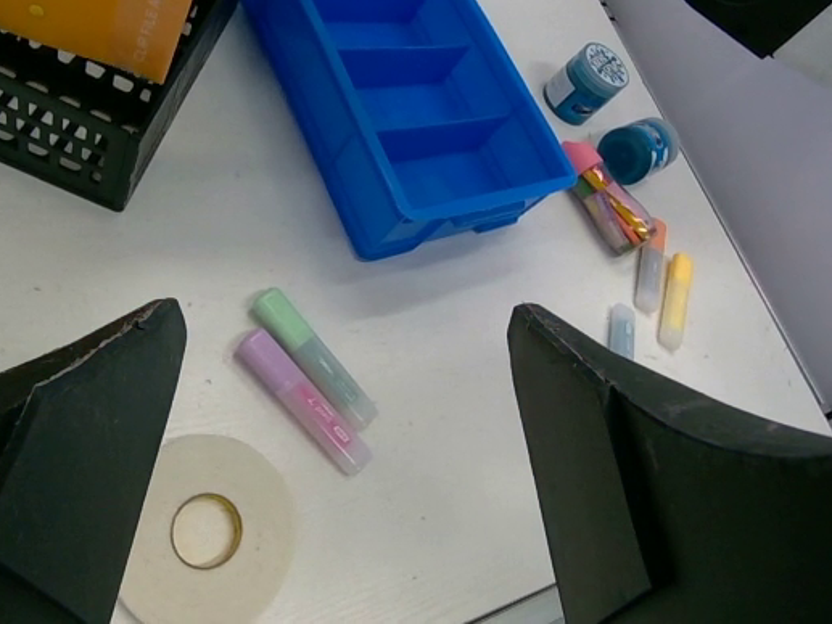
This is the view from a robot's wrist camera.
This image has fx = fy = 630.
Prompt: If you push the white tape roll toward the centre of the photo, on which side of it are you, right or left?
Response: Left

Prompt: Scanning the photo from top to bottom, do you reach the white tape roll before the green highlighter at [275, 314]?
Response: No

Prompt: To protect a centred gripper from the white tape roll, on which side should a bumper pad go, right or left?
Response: Left

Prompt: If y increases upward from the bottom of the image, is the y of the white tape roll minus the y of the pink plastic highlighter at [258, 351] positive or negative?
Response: Negative

